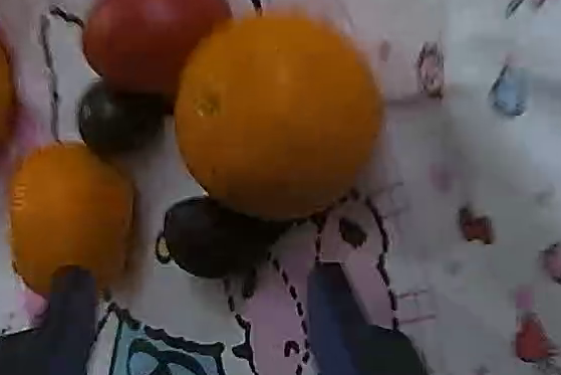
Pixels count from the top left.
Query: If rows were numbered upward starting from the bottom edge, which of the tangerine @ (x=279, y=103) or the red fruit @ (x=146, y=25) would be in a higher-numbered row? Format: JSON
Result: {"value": "the red fruit"}
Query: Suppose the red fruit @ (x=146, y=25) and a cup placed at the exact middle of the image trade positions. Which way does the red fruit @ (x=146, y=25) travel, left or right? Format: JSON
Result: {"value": "right"}
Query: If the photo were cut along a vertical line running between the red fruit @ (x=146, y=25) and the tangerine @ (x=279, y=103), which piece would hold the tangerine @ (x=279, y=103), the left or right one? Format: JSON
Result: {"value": "right"}
